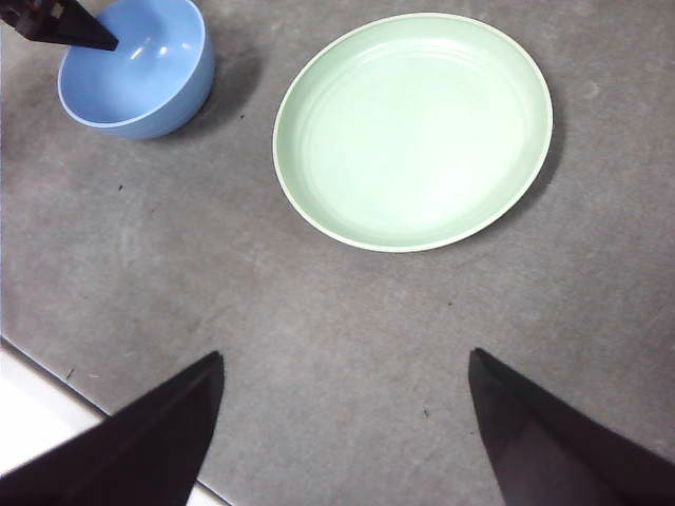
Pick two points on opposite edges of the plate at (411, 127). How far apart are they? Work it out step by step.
Physical size ≈ 20.0 cm
Edge pixels: (272, 132), (552, 132)
Size in pixels = 552 − 272 = 280 px
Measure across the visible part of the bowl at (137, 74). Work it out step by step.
Physical size ≈ 13.5 cm
Edge pixels: (59, 69), (214, 69)
Size in pixels = 214 − 59 = 155 px
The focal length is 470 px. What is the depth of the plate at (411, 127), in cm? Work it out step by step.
Depth = focal length × physical size / size in pixels = 470 × 20.0 / 280 = 33.6 cm
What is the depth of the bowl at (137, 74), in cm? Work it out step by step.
Depth = focal length × physical size / size in pixels = 470 × 13.5 / 155 = 40.9 cm
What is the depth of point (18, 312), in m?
0.391
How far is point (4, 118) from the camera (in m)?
0.481
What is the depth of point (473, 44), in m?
0.367
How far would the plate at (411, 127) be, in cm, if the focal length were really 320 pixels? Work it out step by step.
Depth = focal length × physical size / size in pixels = 320 × 20.0 / 280 = 22.9 cm
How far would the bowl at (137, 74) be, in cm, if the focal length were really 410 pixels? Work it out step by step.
Depth = focal length × physical size / size in pixels = 410 × 13.5 / 155 = 35.7 cm
